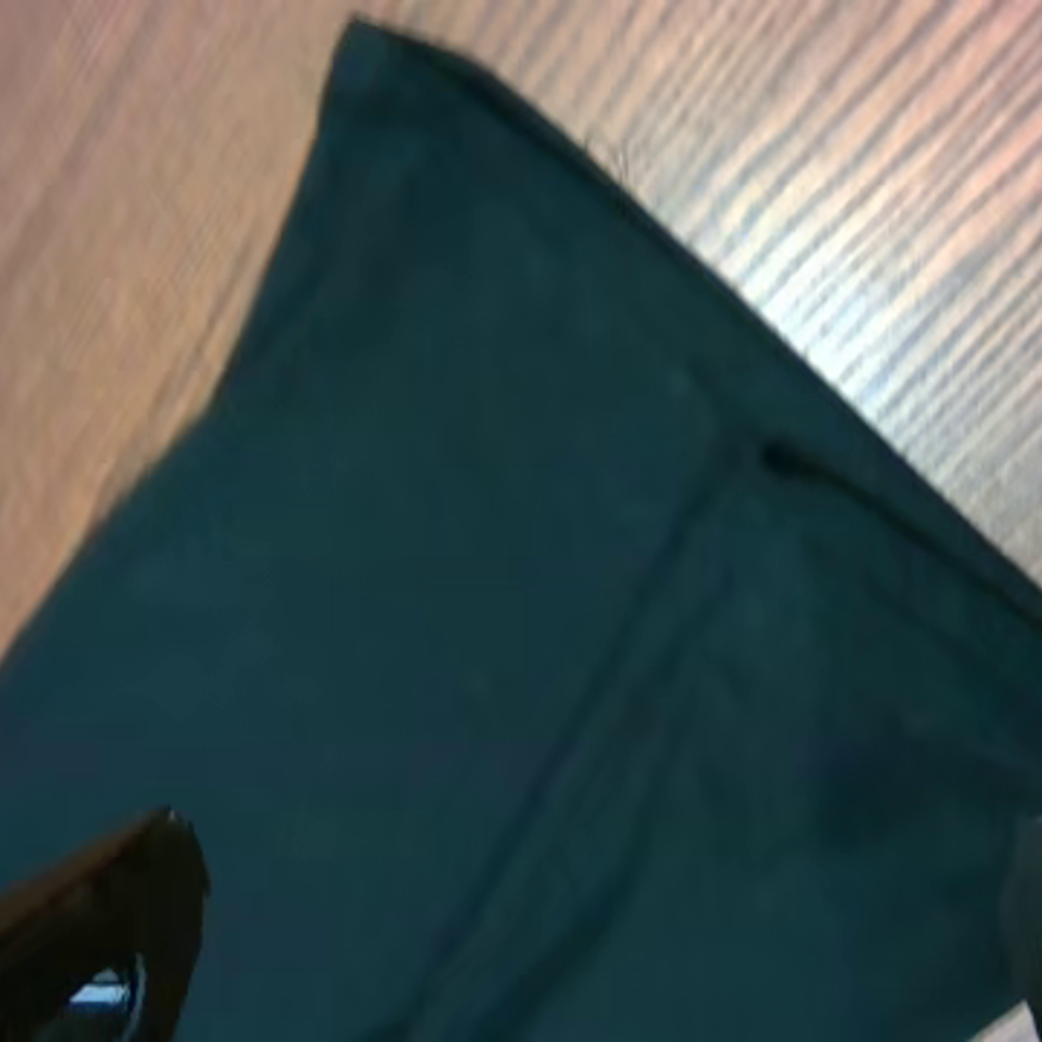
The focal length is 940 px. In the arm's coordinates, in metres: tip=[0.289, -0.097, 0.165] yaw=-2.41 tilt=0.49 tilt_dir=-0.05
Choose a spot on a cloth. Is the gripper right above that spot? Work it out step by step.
Cloth: at (600, 704)
Spot straight below the gripper: (830, 590)
Offset right in the image ≈ -0.068 m
Offset up in the image ≈ -0.040 m
Image right, in the arm's axes = (cos(yaw), sin(yaw)) = (cos(-2.41), sin(-2.41)) = (-0.744, -0.668)
Image up, in the arm's axes = (-sin(yaw), cos(yaw)) = (0.668, -0.744)
Move = offset right * image right + offset up * image up = -0.068 * (-0.744, -0.668) + (-0.040) * (0.668, -0.744) = (0.024, 0.075) m
New position = tip + move = (0.289, -0.097) + (0.024, 0.075) = (0.313, -0.022) m
Length of the move = sqrt(0.024^2 + 0.075^2) = 0.079 m
Lined up (within 0.02 m)? 0.079 >= 0.02, so no
